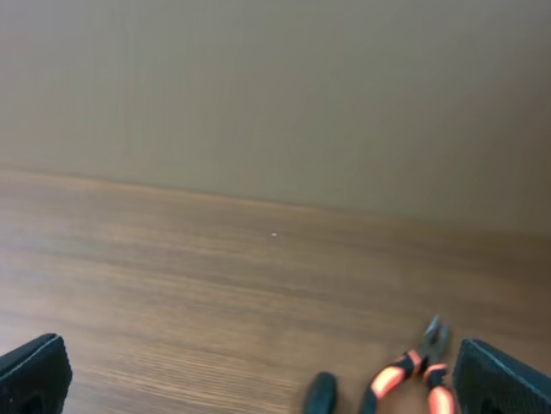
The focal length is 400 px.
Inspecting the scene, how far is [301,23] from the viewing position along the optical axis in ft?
1.750

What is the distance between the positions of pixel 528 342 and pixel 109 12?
65.2cm

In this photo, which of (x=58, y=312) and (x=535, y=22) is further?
(x=535, y=22)

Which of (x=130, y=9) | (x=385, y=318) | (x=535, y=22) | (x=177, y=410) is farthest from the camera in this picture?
(x=130, y=9)

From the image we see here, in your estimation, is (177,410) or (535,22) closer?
(177,410)

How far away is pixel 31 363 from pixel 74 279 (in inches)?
14.95

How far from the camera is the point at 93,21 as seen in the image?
1.845 ft

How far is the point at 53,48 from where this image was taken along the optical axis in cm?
58.5

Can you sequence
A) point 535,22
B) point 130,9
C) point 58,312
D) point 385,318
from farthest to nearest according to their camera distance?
point 130,9 > point 535,22 > point 385,318 > point 58,312

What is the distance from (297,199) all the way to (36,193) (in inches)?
15.94

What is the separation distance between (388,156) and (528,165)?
0.638 feet

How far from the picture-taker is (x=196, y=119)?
1.986ft

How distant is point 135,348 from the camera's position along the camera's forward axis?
33.8 centimetres

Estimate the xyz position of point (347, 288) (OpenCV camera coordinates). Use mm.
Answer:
(81, 91, 450)

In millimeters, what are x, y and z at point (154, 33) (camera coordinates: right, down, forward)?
(-173, -246, 560)

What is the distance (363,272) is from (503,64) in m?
0.328

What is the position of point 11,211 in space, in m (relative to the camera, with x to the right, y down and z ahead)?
(-0.367, 0.007, 0.536)

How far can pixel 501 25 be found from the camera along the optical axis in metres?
0.507

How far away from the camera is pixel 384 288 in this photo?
457 mm

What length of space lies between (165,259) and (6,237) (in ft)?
0.665

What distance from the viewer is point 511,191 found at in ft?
1.947

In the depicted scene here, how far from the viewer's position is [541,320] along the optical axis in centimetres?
42.8
